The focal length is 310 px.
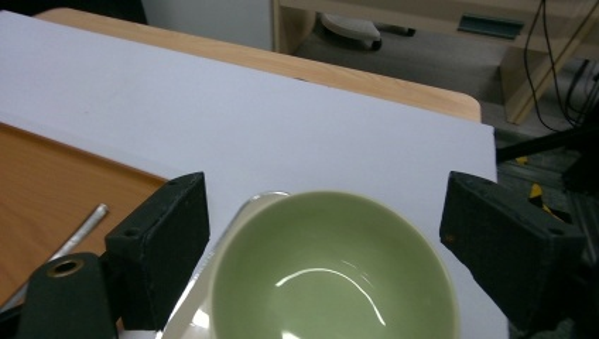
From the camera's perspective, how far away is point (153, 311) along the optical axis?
0.216 feet

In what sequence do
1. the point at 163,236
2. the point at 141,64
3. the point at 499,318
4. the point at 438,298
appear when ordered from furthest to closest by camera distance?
the point at 141,64, the point at 499,318, the point at 438,298, the point at 163,236

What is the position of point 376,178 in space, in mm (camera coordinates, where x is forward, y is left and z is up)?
(291, -74, -8)

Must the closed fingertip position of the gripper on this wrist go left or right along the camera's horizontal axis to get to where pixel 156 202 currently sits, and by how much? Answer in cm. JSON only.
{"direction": "left", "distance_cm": 4.5}

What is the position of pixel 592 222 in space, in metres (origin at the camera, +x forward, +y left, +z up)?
(1.005, -0.972, -0.173)

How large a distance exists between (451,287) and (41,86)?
0.490 meters

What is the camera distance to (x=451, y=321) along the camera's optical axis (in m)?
0.141

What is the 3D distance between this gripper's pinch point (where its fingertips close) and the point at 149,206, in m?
0.059

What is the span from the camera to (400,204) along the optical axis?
0.270m

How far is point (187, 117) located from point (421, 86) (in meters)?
0.323

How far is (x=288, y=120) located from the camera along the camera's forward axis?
1.138 ft

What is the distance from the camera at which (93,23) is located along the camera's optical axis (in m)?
0.556

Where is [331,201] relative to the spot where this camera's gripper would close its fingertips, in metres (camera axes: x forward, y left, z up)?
(0.080, -0.012, -0.011)

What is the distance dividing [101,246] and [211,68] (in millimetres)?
278

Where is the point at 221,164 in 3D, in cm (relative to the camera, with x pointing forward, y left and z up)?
(29.8, 7.5, 0.5)

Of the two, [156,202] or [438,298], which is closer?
[156,202]

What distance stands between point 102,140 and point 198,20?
1.464 meters

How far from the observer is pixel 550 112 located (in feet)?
4.533

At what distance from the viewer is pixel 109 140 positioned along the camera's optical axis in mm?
317

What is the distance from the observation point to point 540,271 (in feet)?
0.209

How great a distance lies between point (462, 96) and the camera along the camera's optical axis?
1.396 feet

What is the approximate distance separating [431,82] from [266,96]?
1.454 meters

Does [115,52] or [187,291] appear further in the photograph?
[115,52]

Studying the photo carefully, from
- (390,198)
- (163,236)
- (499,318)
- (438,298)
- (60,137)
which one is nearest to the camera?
(163,236)

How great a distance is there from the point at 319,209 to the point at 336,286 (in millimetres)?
55

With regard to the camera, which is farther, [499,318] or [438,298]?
[499,318]

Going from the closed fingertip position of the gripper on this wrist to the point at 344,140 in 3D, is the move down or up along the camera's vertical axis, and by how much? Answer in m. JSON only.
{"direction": "up", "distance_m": 0.040}
